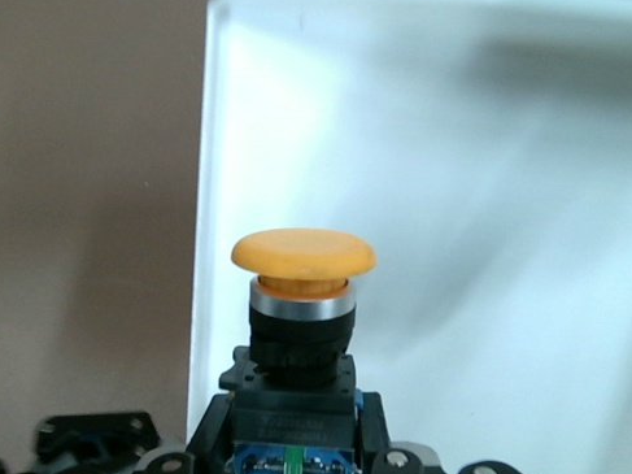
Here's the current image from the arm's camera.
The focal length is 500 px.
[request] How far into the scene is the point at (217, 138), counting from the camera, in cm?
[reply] ~25.7 cm
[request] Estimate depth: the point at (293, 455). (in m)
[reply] ~0.137 m
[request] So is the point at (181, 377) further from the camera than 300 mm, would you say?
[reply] Yes
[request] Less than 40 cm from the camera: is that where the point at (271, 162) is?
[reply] Yes
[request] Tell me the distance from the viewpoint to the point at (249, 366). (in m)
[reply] ~0.148 m
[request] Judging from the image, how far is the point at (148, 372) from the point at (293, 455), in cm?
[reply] ~35.6 cm
